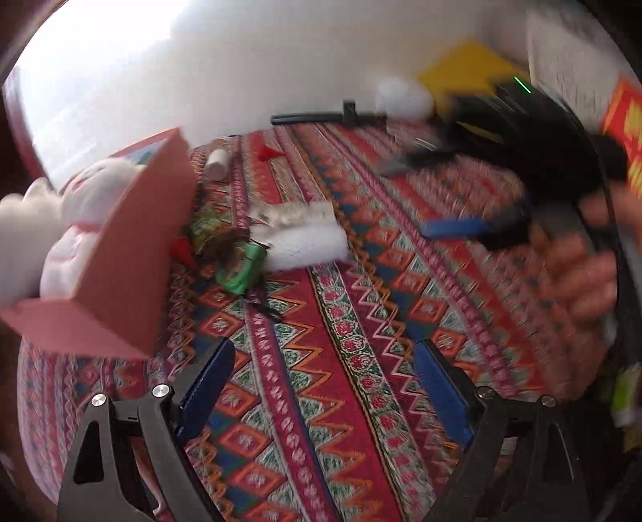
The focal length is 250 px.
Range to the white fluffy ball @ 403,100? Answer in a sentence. As far as I can tell, the white fluffy ball @ 403,100 is 561 mm from the camera.
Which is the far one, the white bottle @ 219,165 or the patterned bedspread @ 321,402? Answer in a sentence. Out of the white bottle @ 219,165 and the patterned bedspread @ 321,402, the one further from the camera is the white bottle.
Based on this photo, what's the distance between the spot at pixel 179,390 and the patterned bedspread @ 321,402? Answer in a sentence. In the real scene, the spot at pixel 179,390 and the patterned bedspread @ 321,402 are separated by 118 mm, point to point.
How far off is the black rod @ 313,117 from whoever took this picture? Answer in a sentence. Along the camera's viewing axis, the black rod @ 313,117 is 534 mm out.
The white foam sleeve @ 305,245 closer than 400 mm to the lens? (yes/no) Yes
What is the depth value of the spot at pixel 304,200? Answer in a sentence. Along the camera's viewing axis, the spot at pixel 304,200 is 298 mm out.
